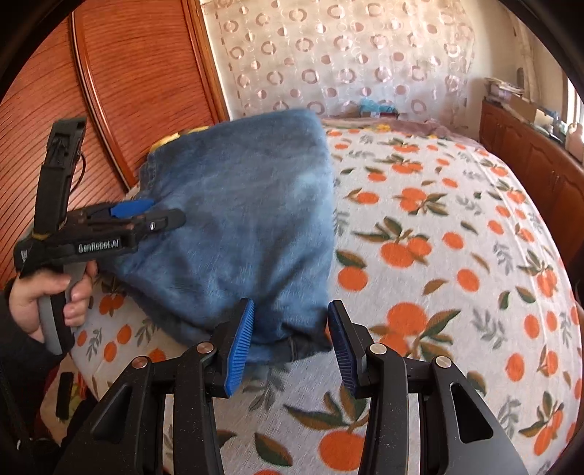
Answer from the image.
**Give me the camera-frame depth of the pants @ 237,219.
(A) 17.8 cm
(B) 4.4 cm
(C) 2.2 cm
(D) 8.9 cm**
(A) 17.8 cm

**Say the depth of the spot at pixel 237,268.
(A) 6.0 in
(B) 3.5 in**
(A) 6.0 in

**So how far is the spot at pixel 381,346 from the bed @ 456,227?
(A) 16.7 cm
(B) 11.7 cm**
(A) 16.7 cm

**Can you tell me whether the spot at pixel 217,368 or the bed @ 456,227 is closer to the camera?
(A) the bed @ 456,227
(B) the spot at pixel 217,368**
(B) the spot at pixel 217,368

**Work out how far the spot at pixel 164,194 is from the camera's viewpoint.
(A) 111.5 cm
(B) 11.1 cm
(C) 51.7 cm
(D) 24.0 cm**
(D) 24.0 cm

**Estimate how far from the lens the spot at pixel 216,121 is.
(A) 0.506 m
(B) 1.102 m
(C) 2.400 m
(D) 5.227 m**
(B) 1.102 m

